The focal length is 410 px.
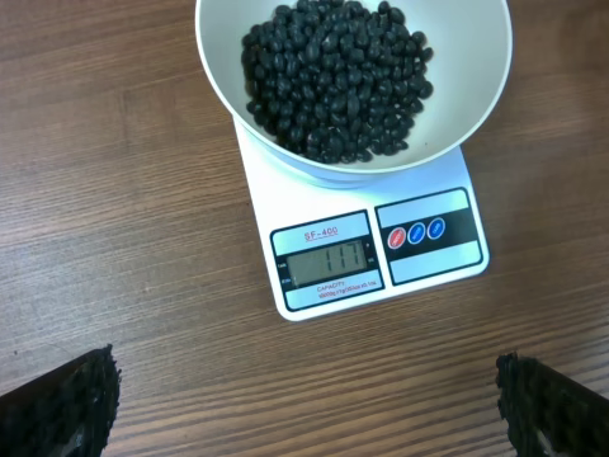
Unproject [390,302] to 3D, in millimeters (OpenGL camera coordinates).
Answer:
(61, -53, -291)

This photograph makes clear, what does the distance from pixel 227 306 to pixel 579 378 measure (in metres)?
0.257

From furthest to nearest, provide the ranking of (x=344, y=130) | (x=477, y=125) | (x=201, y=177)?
(x=201, y=177), (x=344, y=130), (x=477, y=125)

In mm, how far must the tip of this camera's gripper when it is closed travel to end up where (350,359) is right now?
199

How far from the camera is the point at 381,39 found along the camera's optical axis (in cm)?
27.1

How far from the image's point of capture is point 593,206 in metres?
0.310

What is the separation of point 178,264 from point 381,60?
193mm

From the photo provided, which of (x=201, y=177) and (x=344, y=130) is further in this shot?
(x=201, y=177)

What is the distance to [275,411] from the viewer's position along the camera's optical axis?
0.276 metres

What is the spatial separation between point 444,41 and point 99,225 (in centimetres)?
26.7

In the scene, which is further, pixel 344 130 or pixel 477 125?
pixel 344 130

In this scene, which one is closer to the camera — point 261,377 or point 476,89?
point 476,89

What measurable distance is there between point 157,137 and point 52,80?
9.1 cm

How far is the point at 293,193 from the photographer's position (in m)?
0.279

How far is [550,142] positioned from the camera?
31.8cm

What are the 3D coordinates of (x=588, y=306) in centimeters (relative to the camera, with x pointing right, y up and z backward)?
(21.1, -5.8, -29.6)

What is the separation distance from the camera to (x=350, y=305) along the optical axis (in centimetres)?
27.5

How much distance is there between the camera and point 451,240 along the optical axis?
0.923 ft

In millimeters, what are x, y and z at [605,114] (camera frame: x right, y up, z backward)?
(246, 93, -324)

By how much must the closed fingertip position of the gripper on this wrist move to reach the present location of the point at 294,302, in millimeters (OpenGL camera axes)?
(-9, -15, -177)

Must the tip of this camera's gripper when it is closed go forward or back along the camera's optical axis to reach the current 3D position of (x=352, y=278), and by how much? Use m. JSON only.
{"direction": "forward", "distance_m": 0.181}

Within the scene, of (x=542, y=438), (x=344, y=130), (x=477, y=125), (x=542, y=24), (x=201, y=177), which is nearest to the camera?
(x=542, y=438)

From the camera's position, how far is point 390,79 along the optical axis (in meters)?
0.266

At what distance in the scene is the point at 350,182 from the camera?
10.17 inches

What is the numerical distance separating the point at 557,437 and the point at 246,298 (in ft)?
0.749

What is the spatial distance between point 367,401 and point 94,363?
0.751 feet

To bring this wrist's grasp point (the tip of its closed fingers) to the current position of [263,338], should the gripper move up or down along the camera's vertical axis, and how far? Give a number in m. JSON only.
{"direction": "down", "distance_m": 0.041}
